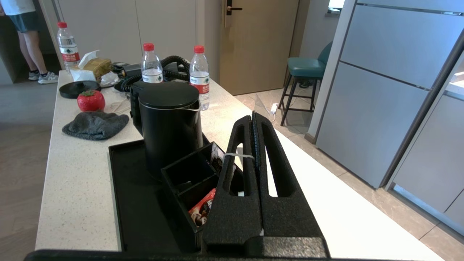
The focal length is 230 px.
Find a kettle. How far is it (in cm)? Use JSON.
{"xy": [165, 102], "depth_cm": 43.0}
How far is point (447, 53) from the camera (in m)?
1.067
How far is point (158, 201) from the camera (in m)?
0.463
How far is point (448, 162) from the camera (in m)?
1.166
